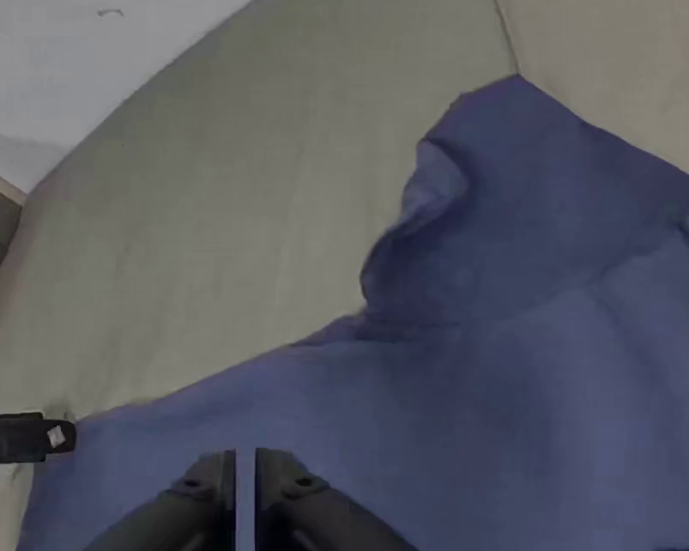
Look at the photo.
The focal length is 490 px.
In terms of depth, which comes first from the camera: pixel (603, 155) or pixel (265, 20)? -> Pixel (603, 155)
In terms of depth, which comes first from the camera: pixel (147, 431) or pixel (75, 226)? -> Pixel (147, 431)
In terms of depth, which comes first from the camera: pixel (389, 349) or pixel (323, 208)? -> Pixel (389, 349)
